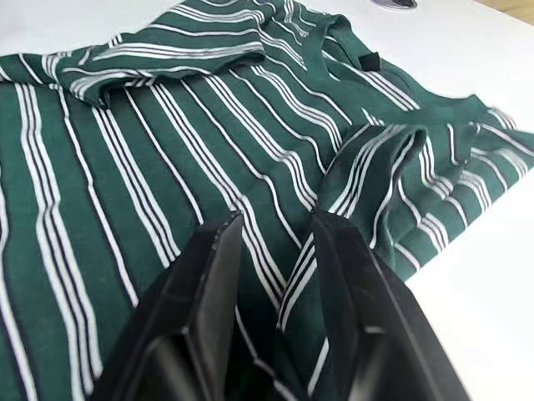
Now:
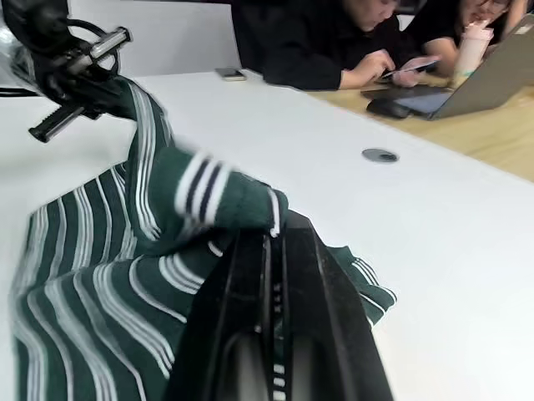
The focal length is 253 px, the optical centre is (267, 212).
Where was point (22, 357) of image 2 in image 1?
out of view
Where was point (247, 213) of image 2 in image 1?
moved
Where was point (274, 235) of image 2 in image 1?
moved
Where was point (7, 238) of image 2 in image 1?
out of view
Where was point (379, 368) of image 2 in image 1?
on the gripper
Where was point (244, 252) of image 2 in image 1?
on the gripper
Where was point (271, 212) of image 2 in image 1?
moved
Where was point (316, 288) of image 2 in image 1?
on the gripper
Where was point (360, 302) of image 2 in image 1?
on the gripper
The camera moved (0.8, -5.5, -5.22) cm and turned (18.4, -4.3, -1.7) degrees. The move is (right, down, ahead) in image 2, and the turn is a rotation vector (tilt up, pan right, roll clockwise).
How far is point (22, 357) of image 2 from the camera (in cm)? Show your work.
Same point in image 1: out of view, so can't triangulate
Depth: about 16.1 cm
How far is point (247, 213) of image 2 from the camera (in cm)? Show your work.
Same point in image 1: it moved, so can't triangulate
Depth: about 7.3 cm
